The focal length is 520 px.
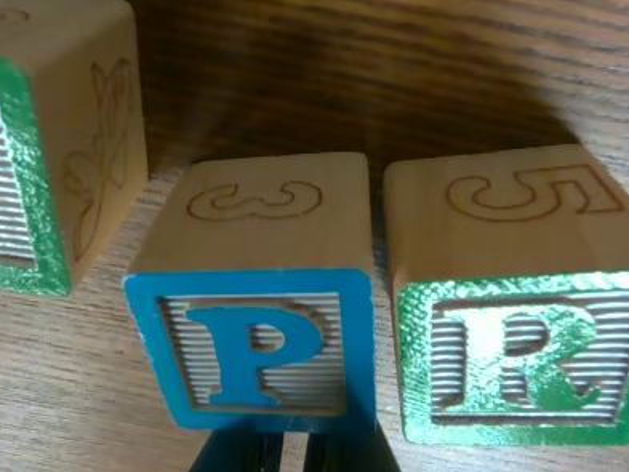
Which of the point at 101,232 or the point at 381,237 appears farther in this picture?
the point at 381,237

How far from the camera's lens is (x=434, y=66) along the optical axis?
75 millimetres

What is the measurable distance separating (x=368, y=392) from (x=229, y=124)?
1.78 inches

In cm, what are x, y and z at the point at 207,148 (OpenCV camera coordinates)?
(-1.8, -1.4, 8.4)

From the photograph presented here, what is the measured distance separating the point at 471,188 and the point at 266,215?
0.028 meters

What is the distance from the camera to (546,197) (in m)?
0.069

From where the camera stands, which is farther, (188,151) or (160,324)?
(188,151)

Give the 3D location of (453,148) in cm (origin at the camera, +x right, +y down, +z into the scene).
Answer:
(2.1, -1.4, 8.2)

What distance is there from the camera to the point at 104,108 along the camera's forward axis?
0.213 ft

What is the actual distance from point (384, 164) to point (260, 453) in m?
0.048

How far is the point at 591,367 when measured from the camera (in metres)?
0.064

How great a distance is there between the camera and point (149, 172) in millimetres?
87

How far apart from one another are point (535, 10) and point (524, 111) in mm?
14

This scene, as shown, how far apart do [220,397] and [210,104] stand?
44 millimetres

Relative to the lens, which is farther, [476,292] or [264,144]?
[264,144]

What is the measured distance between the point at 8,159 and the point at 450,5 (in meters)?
0.058

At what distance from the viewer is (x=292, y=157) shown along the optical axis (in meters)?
0.082

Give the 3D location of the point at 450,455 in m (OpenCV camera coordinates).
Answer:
(0.032, 0.052, 0.126)

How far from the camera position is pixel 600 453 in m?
0.122

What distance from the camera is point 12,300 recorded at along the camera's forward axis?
0.348 feet

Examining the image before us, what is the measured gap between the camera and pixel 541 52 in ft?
0.241
